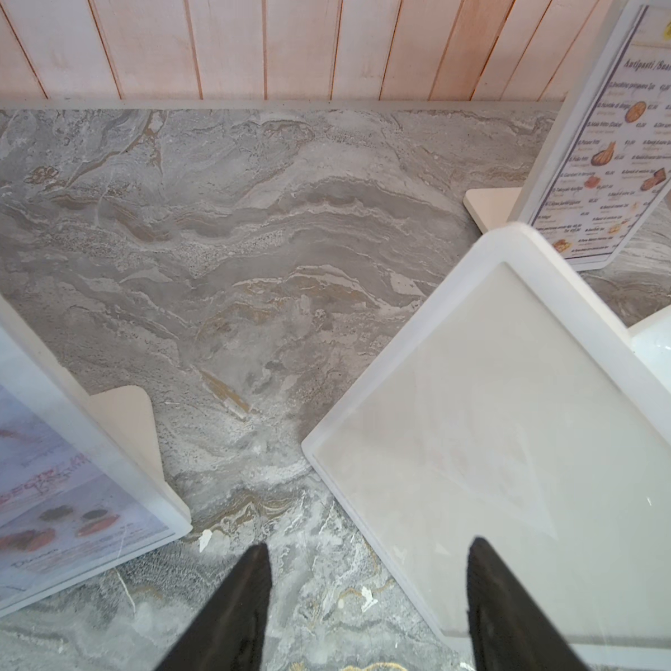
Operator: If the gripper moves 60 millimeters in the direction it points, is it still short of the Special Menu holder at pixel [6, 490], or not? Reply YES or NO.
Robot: NO
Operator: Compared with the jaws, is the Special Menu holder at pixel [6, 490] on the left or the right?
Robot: Left
